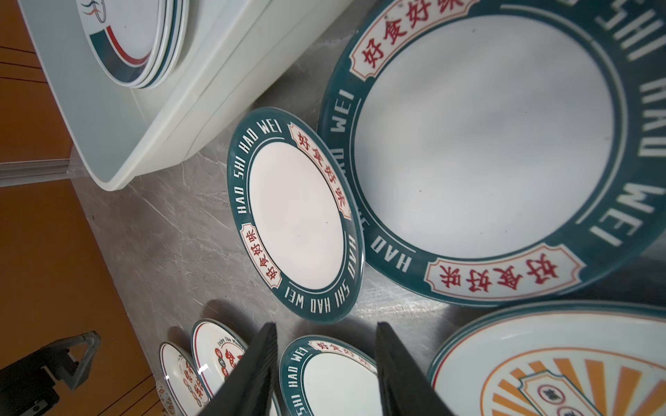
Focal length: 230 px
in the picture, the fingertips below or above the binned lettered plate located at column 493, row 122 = Below.
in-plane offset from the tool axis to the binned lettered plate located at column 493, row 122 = Right 4 in and up 3 in.
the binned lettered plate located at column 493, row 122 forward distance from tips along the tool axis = 3 in.
